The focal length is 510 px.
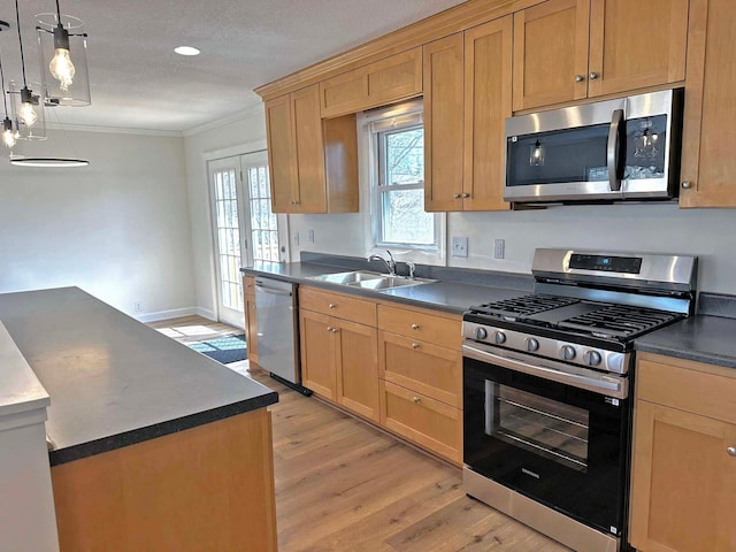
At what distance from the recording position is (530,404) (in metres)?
2.13

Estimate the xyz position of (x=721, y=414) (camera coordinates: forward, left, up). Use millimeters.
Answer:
(1622, -1131, -443)

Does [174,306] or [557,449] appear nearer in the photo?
[557,449]

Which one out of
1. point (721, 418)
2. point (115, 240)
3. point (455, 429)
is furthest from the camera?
point (115, 240)

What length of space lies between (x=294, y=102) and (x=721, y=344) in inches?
128

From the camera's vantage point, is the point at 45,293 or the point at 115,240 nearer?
the point at 45,293

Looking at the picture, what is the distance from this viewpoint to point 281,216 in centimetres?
488

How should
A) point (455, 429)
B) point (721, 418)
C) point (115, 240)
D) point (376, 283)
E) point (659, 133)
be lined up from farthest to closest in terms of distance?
point (115, 240)
point (376, 283)
point (455, 429)
point (659, 133)
point (721, 418)

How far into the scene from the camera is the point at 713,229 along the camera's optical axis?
83.4 inches

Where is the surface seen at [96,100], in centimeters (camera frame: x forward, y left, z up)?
(448, 240, 155)

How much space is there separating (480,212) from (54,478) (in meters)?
2.44

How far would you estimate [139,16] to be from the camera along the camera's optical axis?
256 centimetres

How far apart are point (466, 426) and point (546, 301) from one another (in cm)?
71

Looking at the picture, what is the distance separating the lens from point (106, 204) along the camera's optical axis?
5977 mm

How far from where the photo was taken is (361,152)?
3834mm

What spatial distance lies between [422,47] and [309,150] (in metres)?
1.29

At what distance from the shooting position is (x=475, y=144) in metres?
2.65

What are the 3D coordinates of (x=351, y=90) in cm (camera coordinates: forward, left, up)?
(340, 11, 125)

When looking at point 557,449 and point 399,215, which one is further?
point 399,215

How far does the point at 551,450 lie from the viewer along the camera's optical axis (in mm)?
2092

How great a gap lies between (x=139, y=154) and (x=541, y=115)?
17.4 ft

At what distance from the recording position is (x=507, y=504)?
2.27 meters

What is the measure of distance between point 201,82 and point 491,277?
2.69 m
